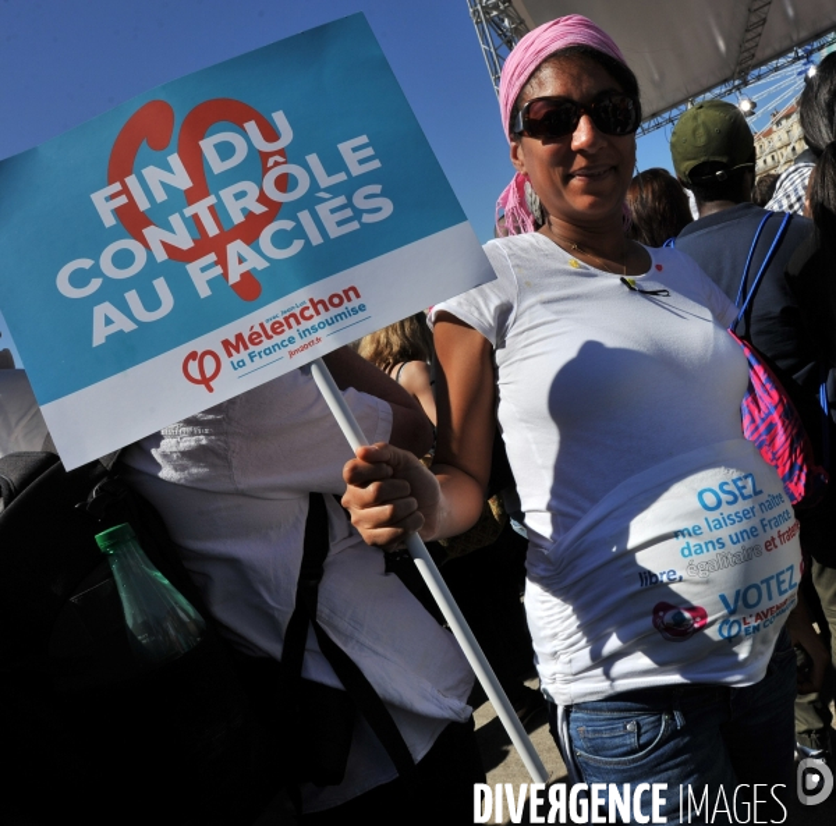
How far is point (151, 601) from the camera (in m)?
1.168
